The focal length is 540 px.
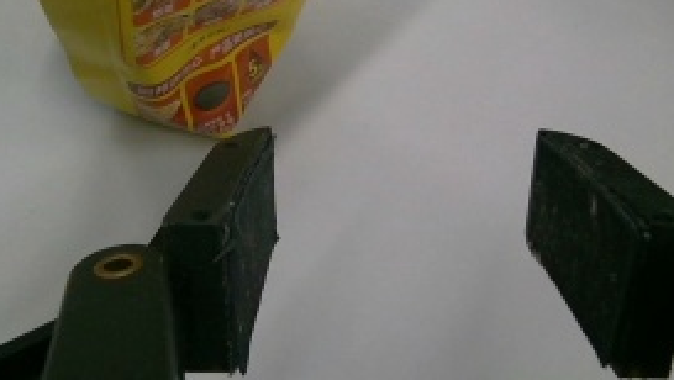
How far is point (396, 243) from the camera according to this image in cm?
19.7

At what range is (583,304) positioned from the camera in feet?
0.28

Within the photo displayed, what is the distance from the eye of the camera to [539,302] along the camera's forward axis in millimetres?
203

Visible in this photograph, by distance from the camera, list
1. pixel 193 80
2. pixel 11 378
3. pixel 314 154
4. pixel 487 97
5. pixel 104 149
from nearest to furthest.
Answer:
pixel 11 378
pixel 193 80
pixel 104 149
pixel 314 154
pixel 487 97

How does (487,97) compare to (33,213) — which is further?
(487,97)

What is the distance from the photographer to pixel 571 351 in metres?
0.20

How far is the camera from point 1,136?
0.571ft

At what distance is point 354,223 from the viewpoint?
19.5 cm

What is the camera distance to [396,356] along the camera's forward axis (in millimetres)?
180

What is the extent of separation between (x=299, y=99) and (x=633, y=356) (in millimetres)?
157

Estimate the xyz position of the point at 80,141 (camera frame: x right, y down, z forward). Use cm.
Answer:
(-8.6, -1.6, 18.0)

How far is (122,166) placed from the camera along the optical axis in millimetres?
181

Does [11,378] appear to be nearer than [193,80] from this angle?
Yes

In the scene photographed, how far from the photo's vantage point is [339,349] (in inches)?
6.91

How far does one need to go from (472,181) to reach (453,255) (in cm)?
3.4

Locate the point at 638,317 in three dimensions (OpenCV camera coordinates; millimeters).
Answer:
(42, 18, 74)

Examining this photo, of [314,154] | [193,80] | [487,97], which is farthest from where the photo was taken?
[487,97]

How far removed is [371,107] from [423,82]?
3.0cm

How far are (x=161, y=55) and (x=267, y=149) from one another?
0.184 feet

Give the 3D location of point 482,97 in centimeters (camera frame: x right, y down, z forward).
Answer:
(6.5, -4.2, 23.7)

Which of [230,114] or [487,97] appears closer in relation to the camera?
[230,114]

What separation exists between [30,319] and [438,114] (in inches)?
6.41

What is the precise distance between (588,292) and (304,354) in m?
0.11
